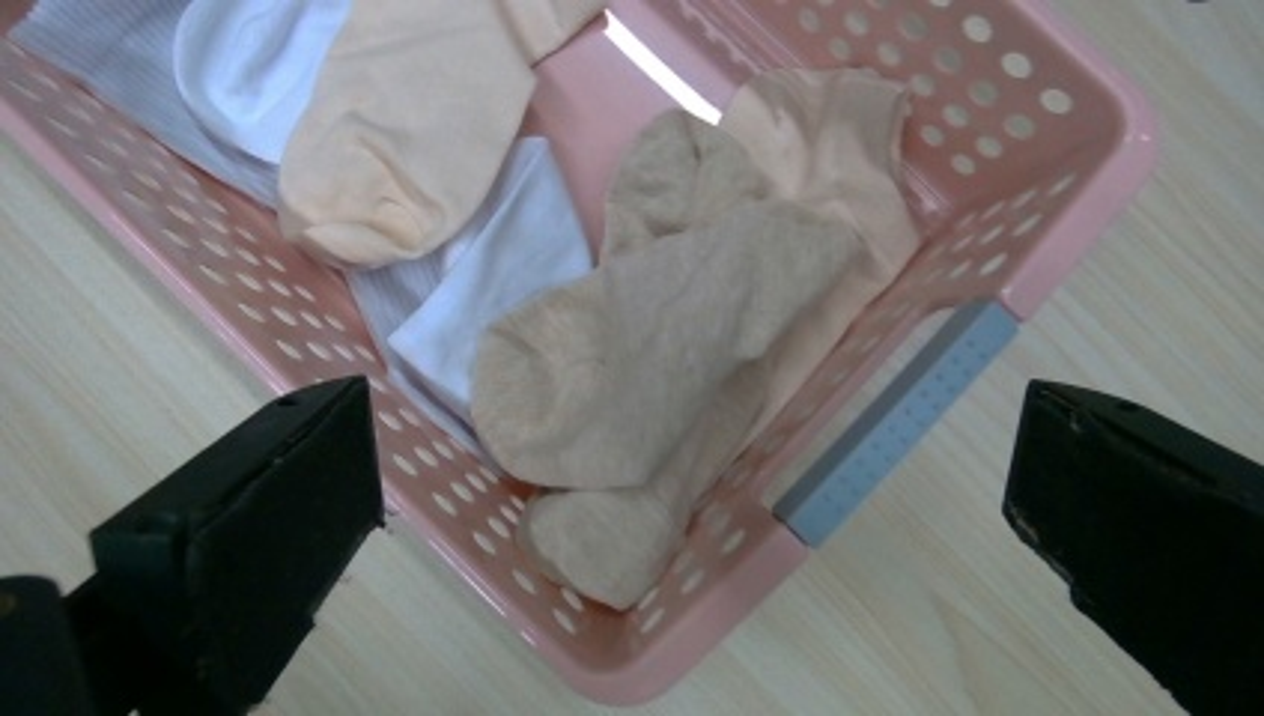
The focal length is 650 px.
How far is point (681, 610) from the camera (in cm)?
16.5
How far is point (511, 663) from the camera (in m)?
0.242
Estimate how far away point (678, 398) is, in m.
0.202
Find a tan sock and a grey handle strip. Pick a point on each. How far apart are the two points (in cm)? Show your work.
Tan sock: pixel (672, 359), depth ≈ 20.6 cm
Grey handle strip: pixel (895, 428), depth ≈ 16.4 cm
Offset across the image ≈ 5.7 cm
Depth offset = 20.6 - 16.4 = 4.2 cm
Distance = √(offset across the image² + depth offset²) = √(5.7² + 4.2²) = 7.1 cm
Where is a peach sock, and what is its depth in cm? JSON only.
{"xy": [403, 120], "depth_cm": 22.7}
